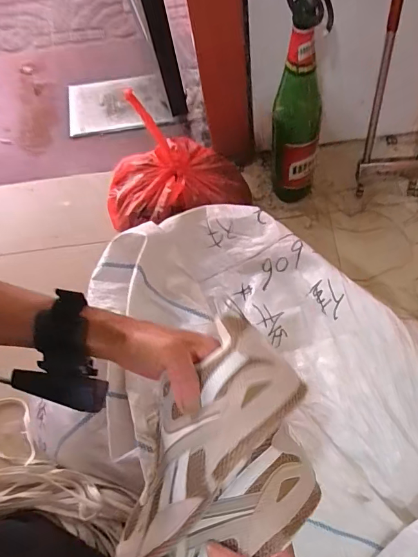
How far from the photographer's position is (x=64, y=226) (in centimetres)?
88.0

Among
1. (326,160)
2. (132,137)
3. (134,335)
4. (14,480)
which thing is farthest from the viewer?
(132,137)

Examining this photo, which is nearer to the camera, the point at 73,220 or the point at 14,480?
the point at 14,480

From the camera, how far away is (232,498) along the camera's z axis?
26.7 centimetres

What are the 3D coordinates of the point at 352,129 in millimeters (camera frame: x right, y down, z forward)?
(276, -261, 778)

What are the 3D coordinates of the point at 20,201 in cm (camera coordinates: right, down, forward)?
(-33.6, -12.1, 82.7)

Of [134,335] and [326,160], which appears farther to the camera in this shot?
[326,160]

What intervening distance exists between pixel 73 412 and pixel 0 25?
2.905 ft

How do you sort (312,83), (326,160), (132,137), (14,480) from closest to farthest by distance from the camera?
1. (14,480)
2. (312,83)
3. (326,160)
4. (132,137)

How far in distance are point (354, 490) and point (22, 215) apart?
2.533 feet

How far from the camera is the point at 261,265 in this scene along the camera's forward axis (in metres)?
0.55

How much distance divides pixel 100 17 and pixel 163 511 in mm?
1054

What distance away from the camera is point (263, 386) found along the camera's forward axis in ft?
0.91

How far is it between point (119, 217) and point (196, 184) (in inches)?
5.21

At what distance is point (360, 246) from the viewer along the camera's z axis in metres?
0.66

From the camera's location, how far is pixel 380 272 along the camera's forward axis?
636 mm

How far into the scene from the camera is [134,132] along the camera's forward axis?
82.4cm

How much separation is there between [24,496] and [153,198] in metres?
0.43

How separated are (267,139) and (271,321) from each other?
40.5 cm

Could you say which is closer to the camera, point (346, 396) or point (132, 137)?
point (346, 396)

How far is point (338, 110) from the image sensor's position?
760mm

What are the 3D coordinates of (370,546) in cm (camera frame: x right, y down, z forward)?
(20.2, 33.6, 40.1)

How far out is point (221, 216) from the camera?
23.21 inches
